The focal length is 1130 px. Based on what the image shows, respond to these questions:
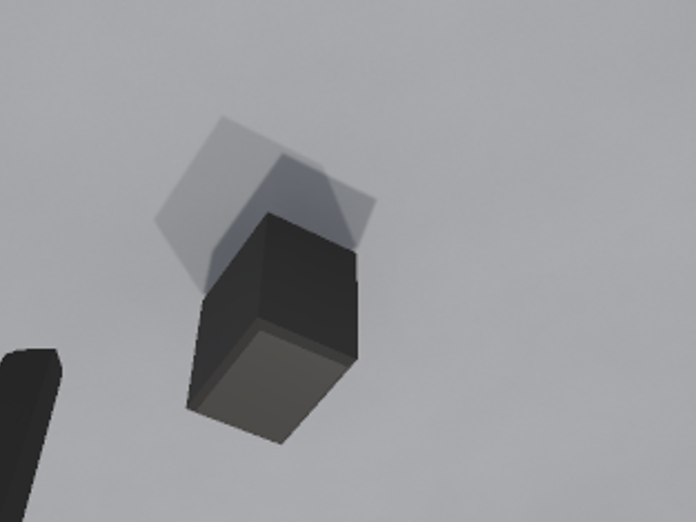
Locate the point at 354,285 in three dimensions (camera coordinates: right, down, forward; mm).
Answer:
(1, 5, 223)

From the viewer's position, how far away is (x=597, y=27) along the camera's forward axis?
198 mm

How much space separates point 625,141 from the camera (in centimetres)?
21.4

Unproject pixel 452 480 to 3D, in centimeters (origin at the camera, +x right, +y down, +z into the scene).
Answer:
(2.6, 5.5, 28.2)

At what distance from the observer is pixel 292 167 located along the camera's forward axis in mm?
219

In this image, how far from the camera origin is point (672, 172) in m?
0.22

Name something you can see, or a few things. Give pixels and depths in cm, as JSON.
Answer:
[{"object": "block", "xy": [276, 332], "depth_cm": 20.3}]

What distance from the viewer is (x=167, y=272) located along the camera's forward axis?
9.31 inches

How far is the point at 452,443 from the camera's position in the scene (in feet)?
0.89

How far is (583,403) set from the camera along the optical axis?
0.26 m

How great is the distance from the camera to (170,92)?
20.8cm
